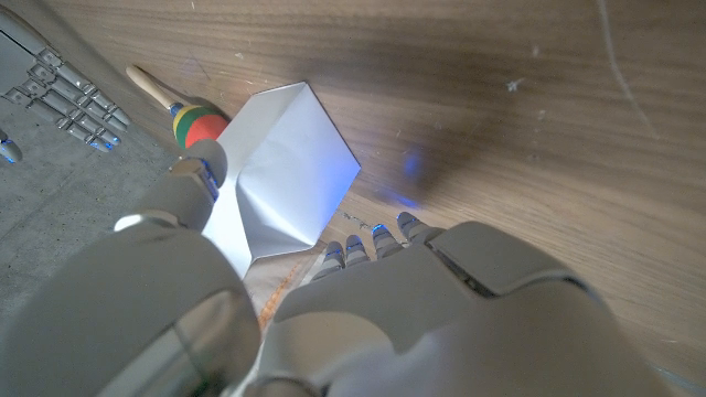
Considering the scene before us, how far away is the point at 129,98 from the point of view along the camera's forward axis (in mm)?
533

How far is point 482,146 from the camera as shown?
0.427 ft

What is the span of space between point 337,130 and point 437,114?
0.081 meters

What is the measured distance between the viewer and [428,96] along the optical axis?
124mm

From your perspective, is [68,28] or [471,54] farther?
[68,28]

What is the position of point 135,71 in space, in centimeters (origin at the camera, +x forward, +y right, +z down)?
(32.4, -27.9, -16.1)

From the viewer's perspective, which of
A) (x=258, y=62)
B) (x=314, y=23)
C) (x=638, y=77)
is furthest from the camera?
(x=258, y=62)

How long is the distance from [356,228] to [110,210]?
914 mm

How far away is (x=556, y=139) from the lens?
10.7 cm

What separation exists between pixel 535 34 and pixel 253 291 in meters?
0.644

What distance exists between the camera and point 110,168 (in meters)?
0.797

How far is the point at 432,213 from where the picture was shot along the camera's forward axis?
211 mm

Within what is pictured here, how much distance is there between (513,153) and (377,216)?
6.86 inches

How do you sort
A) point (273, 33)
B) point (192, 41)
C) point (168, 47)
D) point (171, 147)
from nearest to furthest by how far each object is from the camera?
1. point (273, 33)
2. point (192, 41)
3. point (168, 47)
4. point (171, 147)

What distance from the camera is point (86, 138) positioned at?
383 mm

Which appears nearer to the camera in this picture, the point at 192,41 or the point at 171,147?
the point at 192,41

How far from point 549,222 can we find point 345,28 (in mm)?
152

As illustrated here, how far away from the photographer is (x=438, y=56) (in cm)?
10.6

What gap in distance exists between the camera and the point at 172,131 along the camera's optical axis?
564mm

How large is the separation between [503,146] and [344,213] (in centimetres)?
23.9

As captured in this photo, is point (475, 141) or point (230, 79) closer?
point (475, 141)

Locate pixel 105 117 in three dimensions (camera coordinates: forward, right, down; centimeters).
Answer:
(38.8, -38.0, -12.5)

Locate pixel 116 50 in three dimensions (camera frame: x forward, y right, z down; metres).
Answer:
(0.328, -0.307, -0.188)
